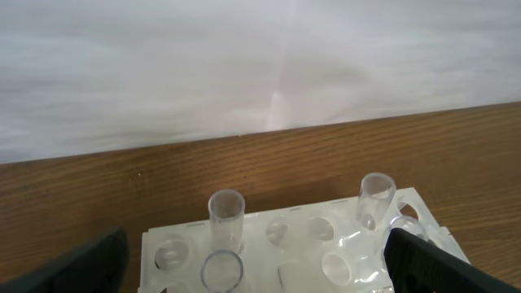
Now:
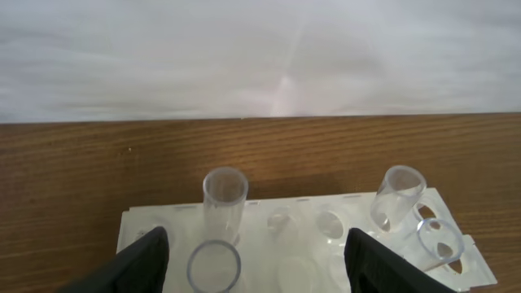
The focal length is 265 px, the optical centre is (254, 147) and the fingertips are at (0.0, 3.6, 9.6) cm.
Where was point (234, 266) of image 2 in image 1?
[238, 270]
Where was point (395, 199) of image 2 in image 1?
[373, 202]
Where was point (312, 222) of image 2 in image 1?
[305, 228]
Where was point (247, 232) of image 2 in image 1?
[249, 241]
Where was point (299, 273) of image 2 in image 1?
[297, 273]
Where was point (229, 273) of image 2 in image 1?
[235, 276]
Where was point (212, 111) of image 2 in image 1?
[212, 131]
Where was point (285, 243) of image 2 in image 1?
[284, 248]
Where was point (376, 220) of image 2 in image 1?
[362, 222]
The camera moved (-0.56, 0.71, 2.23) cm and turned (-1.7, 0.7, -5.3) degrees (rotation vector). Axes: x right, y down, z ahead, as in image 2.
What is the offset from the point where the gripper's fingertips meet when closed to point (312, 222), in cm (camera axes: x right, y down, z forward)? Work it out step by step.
Same point in image 1: (305, 228)
Lens distortion: small
Corrected for the turn = (305, 228) rotated by (1.7, -0.7, 5.3) degrees = (294, 223)
Disparity in x = 294 - 312 = -18 px
Pixels from centre = 294 - 254 = 40 px
Depth = (focal length * move right - pixels from centre * move ahead) / disparity = (265 * (-0.56) - 40 * 2.23) / (-18) = (-148.4 - 89.2) / (-18) = -237.6 / (-18) = 13.2 cm
Right of the camera = (x - centre x) * depth / focal length = (312 - 254) * 13.2 / 265 = 2.9 cm
Down from the camera = (y - centre y) * depth / focal length = (222 - 147) * 13.2 / 265 = 3.7 cm
Offset = (right, down, depth) - fingertips = (2.9, 3.7, 13.2) - (0.0, 3.6, 9.6) = (2.9, 0.1, 3.6) cm
Between the fingers? no
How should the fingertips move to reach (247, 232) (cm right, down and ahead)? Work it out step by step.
Same point in image 1: (249, 241)
Lens distortion: small
Corrected for the turn = (249, 241) rotated by (1.7, -0.7, 5.3) degrees = (238, 231)
Disparity in x = 238 - 247 = -9 px, too small to triangulate
Depth by eye ≈ 13.0 cm
Right of the camera = (x - centre x) * depth / focal length = (247 - 254) * 13.0 / 265 = -0.3 cm
Down from the camera = (y - centre y) * depth / focal length = (232 - 147) * 13.0 / 265 = 4.2 cm
Offset = (right, down, depth) - fingertips = (-0.3, 4.2, 13.0) - (0.0, 3.6, 9.6) = (-0.3, 0.6, 3.4) cm
Between the fingers? no
